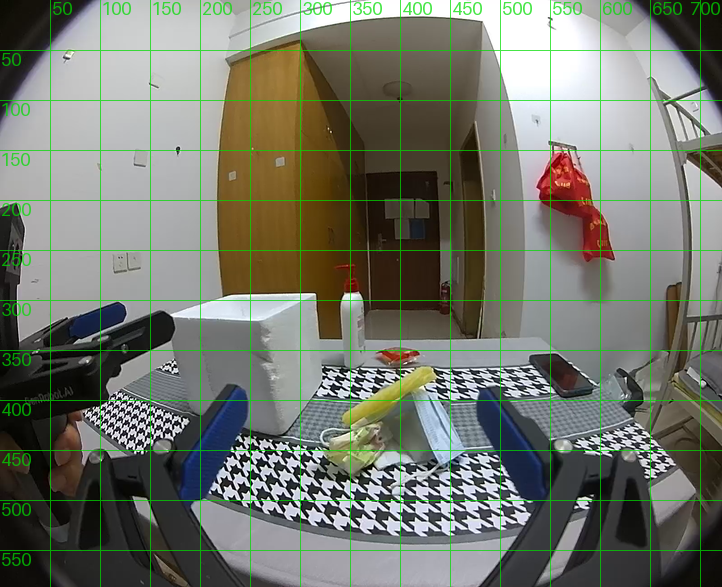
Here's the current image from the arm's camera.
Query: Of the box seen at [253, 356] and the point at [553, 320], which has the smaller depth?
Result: the box seen at [253, 356]
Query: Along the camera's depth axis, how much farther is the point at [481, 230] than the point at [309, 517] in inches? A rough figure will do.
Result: ~95 inches
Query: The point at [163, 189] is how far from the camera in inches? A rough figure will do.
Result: ~44 inches
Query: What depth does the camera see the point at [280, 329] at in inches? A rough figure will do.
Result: ~13 inches
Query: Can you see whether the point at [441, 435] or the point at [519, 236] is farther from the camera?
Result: the point at [519, 236]
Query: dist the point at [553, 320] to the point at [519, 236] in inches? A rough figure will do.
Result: ~20 inches
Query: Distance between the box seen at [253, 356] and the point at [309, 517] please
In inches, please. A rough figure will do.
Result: ~7 inches
